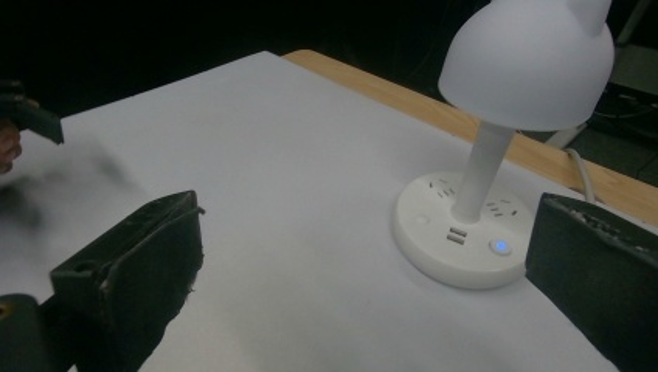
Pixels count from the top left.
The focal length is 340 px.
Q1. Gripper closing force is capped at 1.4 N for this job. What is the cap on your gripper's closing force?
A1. My gripper's closing force is capped at 1.4 N.

Q2. how far away is the surface at <339, 165> from the camera in this shot
A2. About 38.5 cm.

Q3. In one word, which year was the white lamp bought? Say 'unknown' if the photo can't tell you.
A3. Unknown

Q4. So how far away from us is the lit blue button seen at <502, 247> in this picture?
A4. About 25.9 cm.

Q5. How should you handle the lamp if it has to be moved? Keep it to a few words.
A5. Hold it steady, mind the cord.

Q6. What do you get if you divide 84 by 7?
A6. Dividing 84 by 7 gives 12.

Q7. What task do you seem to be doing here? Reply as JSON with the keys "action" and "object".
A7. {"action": "reach toward or operate", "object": "white desk lamp"}

